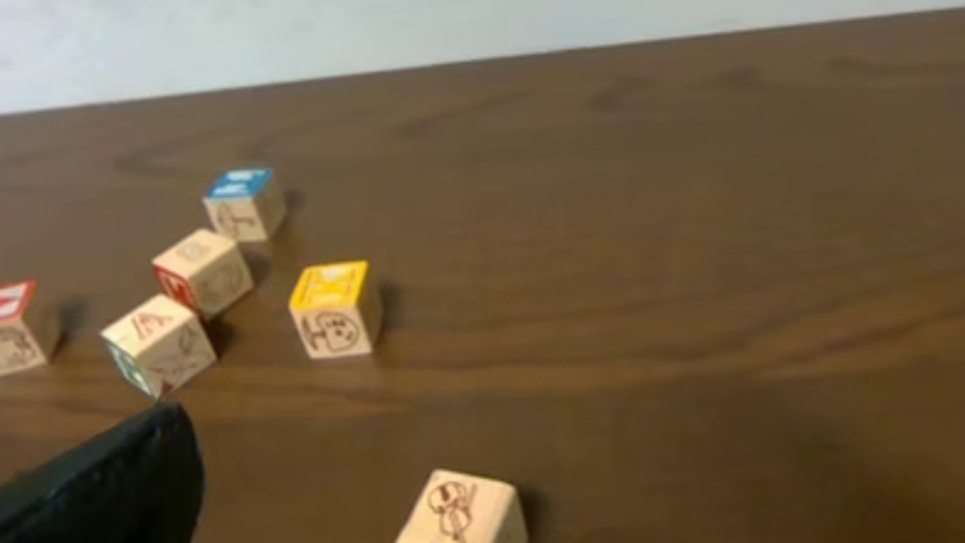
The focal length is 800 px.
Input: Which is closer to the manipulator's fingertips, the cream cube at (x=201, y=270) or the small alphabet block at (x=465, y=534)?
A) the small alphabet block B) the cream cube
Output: A)
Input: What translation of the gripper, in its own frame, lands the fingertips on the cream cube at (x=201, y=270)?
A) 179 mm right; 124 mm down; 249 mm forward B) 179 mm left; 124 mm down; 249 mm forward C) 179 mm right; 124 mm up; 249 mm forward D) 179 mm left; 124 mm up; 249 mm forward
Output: B)
